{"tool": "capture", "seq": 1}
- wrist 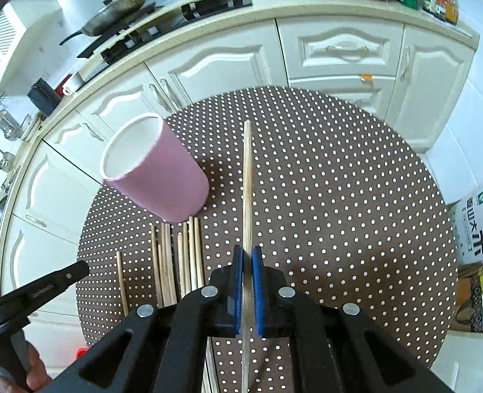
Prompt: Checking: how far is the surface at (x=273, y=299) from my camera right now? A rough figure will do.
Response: The scene depth at the surface at (x=273, y=299) is 3 inches.

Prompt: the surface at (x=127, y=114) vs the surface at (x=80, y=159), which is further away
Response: Of the surface at (x=127, y=114) and the surface at (x=80, y=159), the more distant from the viewpoint is the surface at (x=80, y=159).

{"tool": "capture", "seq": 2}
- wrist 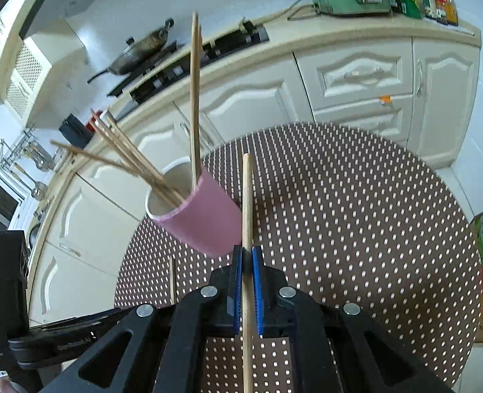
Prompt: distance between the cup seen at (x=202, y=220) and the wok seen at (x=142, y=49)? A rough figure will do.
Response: Measured point to point, the cup seen at (x=202, y=220) and the wok seen at (x=142, y=49) are 31 inches apart.

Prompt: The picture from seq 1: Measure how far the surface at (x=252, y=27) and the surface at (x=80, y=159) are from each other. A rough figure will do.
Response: A straight line from the surface at (x=252, y=27) to the surface at (x=80, y=159) would be 42 inches long.

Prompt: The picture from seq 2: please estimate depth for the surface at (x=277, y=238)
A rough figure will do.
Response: The camera sees the surface at (x=277, y=238) at a depth of 9 inches.

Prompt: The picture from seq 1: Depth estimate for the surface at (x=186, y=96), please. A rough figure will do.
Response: The surface at (x=186, y=96) appears at a camera distance of 24 inches.

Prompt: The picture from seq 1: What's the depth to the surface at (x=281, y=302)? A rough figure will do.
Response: The scene depth at the surface at (x=281, y=302) is 3 inches.

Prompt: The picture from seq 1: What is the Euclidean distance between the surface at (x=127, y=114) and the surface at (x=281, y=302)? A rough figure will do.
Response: The distance of the surface at (x=127, y=114) from the surface at (x=281, y=302) is about 32 inches.

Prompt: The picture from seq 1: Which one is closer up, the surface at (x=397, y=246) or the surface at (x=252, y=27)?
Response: In the comparison between the surface at (x=397, y=246) and the surface at (x=252, y=27), the closer to the camera is the surface at (x=397, y=246).

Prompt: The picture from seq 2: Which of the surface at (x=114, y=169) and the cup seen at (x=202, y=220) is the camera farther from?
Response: Depth comparison of the surface at (x=114, y=169) and the cup seen at (x=202, y=220): the farther is the surface at (x=114, y=169).

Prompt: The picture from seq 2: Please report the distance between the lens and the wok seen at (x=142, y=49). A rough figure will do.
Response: As far as I can tell, the wok seen at (x=142, y=49) is 23 inches from the camera.

